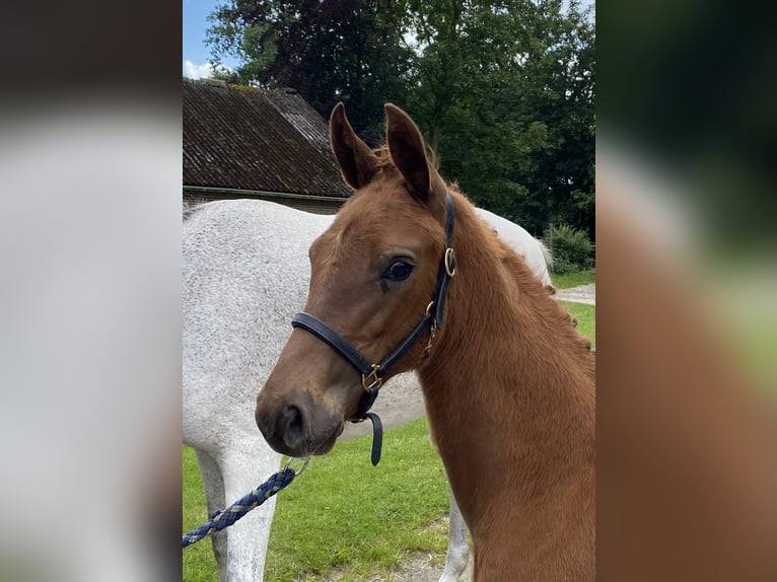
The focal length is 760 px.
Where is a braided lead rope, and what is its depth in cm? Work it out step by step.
Position in the image: (243, 504)
Edges: (184, 544), (306, 462)
Apparent size = √((306 - 184)² + (544 - 462)²) = 147 px
Physical size ≈ 21.0 cm
Distance from the camera = focal length × physical size / apparent size = 760 × 21.0 / 147 = 108.6 cm
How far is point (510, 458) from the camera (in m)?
1.059
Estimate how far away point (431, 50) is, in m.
1.015
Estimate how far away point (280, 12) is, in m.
1.045
